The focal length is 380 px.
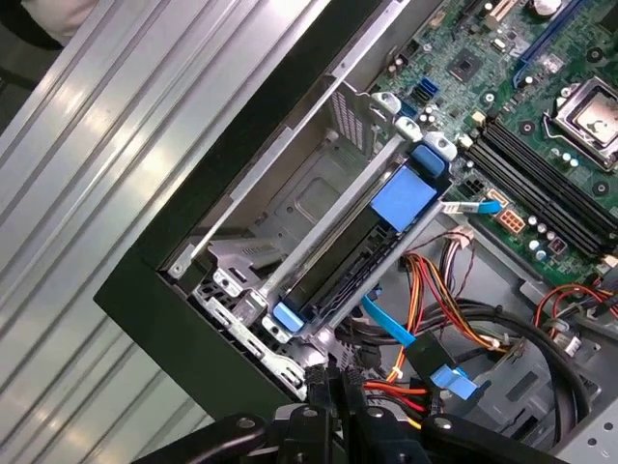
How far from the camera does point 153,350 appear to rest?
193 mm

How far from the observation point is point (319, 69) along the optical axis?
0.580 feet

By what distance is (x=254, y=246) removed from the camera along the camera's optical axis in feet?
0.951

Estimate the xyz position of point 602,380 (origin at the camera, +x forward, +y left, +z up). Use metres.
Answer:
(0.233, -0.181, -0.089)

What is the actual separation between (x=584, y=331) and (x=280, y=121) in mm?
263

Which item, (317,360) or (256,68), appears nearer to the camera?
(317,360)

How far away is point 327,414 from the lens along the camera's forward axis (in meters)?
0.112

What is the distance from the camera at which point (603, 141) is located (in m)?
0.296

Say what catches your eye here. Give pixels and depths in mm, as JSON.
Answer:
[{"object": "disk", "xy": [340, 264], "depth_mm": 198}]

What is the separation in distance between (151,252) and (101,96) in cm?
27.2

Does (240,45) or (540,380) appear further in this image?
(240,45)

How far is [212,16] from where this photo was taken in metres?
0.362

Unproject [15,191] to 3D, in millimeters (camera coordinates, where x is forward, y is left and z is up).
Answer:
(395, 306, 47)

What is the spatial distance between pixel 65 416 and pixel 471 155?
1.545 ft

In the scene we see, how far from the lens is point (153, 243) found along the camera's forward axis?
0.190 meters

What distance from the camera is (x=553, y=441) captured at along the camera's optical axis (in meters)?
0.206

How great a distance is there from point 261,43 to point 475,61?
191 mm
